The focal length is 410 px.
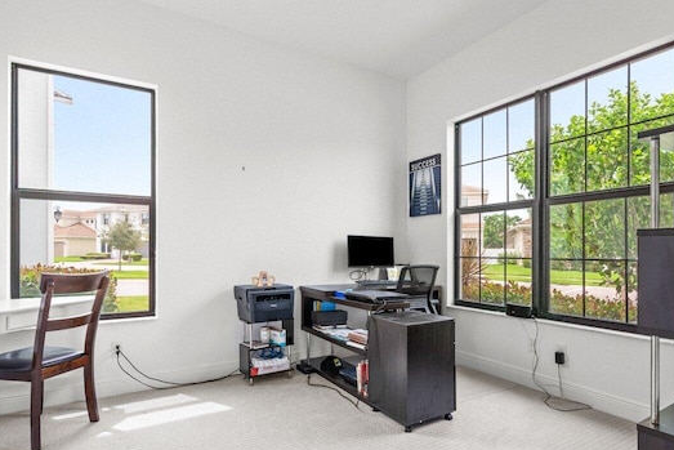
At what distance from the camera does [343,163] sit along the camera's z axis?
4404 mm

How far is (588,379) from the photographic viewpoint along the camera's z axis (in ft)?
9.38

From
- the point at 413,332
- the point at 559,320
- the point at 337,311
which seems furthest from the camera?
the point at 337,311

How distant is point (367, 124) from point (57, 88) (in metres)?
2.78

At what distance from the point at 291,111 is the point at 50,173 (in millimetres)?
2061

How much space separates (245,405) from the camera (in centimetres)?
301

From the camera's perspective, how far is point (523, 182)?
3.52 meters

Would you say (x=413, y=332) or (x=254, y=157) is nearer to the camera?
(x=413, y=332)

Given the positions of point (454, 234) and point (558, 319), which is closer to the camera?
point (558, 319)

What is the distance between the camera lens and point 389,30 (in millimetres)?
3759

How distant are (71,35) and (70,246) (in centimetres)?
159

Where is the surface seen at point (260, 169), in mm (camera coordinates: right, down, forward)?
(-707, -520, 3946)

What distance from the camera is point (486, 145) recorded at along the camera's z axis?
394 centimetres

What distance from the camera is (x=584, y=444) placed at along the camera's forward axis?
7.51 feet

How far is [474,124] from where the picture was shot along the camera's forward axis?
4.08 metres

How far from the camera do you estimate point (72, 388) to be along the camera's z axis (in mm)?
3133

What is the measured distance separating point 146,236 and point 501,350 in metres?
3.19

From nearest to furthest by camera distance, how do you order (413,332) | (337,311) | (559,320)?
(413,332), (559,320), (337,311)

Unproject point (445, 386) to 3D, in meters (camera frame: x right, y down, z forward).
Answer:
(0.72, 1.06, 2.67)

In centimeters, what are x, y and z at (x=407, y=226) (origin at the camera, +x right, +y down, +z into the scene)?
(83, 2, 476)

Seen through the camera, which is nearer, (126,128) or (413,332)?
(413,332)

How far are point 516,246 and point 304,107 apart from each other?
95.6 inches

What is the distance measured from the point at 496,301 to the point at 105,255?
3.40 m
